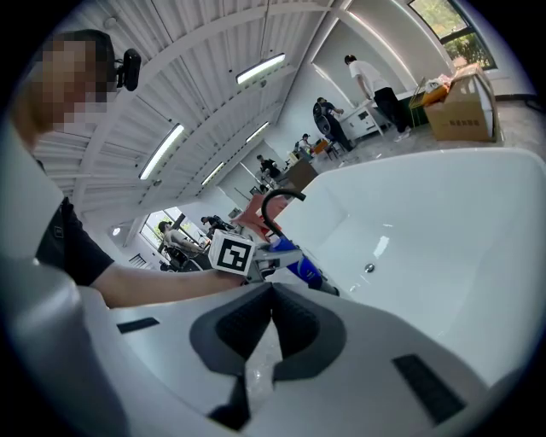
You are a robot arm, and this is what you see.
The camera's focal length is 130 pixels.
Seen from the camera, of point 321,161 and point 345,236 the further one is point 321,161.
From the viewpoint of this photo, point 328,123 is 8.7 feet away.
The distance between the lens and point 205,127 is 8.1 feet.
The estimated depth of point 179,168 from the camera is 9.6 feet.
As for point 363,183 and point 228,106, the farther away is point 228,106.
